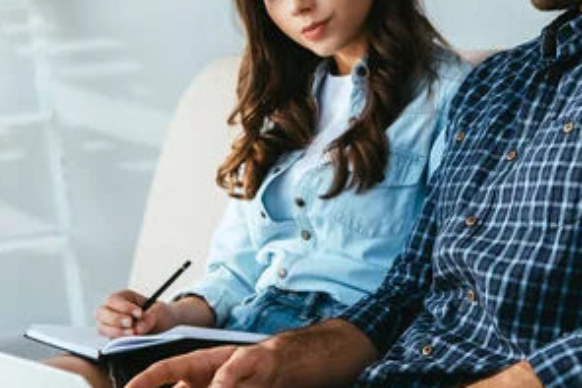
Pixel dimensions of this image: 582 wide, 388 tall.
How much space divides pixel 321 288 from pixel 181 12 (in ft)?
6.02

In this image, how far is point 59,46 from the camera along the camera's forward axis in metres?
3.44

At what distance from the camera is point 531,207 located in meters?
1.31

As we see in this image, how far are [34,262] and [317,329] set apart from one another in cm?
211

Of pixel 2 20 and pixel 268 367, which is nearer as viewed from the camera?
pixel 268 367

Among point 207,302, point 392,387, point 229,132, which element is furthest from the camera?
point 229,132

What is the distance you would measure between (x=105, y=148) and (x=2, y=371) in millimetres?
2352

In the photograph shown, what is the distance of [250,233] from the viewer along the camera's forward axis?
1.96m

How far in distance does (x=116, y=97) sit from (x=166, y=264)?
48.2 inches

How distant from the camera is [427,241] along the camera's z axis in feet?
5.11

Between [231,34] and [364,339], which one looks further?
[231,34]

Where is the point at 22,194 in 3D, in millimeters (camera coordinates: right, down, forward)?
(-709, 0, 3472)

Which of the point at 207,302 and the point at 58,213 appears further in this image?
the point at 58,213

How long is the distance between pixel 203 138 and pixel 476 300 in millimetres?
1129

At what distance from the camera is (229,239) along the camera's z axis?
78.8 inches

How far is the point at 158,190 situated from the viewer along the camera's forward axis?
97.7 inches

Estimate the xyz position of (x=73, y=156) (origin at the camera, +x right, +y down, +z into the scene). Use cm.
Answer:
(-58, -10, 349)

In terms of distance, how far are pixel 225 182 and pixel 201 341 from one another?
535 millimetres

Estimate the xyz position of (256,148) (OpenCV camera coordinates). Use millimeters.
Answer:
(-52, -68, 1970)

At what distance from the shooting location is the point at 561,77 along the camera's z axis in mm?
1428

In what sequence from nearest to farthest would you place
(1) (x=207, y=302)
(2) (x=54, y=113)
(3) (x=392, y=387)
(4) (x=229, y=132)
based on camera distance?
1. (3) (x=392, y=387)
2. (1) (x=207, y=302)
3. (4) (x=229, y=132)
4. (2) (x=54, y=113)

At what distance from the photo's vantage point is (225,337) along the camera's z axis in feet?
5.11

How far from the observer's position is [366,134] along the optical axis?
5.92ft
